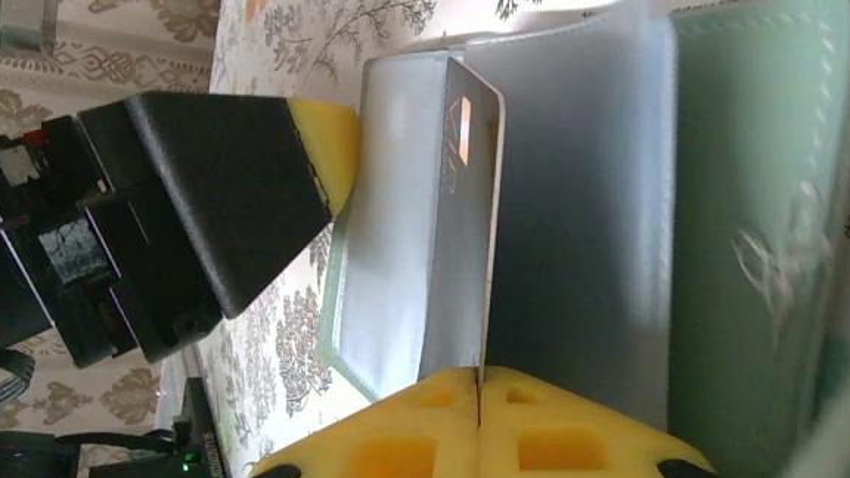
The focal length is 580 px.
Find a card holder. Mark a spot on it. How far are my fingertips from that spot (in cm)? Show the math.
Where the fingertips would meet: at (477, 396), depth ~ 9.3 cm
Card holder: at (772, 70), depth ~ 7.6 cm
Ahead = object depth - fingertip depth = 7.6 - 9.3 = -1.7 cm
Right of the fingertips ~ 3.9 cm
Down from the fingertips ~ -5.0 cm
Straight-line distance = sqrt(ahead**2 + right**2 + down**2) = sqrt((-1.7)**2 + 3.9**2 + (-5.0)**2) = 6.6 cm
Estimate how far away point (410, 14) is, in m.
0.18
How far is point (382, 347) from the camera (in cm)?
17.0
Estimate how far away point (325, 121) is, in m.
0.17
